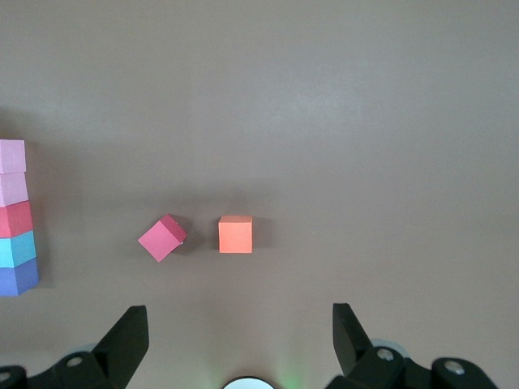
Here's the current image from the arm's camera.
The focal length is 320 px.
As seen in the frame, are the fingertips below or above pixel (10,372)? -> In the frame, the fingertips are above pixel (10,372).
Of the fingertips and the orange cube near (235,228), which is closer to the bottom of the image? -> The fingertips are closer to the bottom edge than the orange cube near (235,228).
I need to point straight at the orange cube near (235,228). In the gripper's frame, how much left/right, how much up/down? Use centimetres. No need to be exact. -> To center the orange cube near (235,228) on the tool axis, the gripper moves 3 cm left and 5 cm down.
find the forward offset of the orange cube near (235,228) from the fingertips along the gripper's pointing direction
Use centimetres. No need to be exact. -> Along where the gripper points, the separation between its tips and the orange cube near (235,228) is 42 cm.
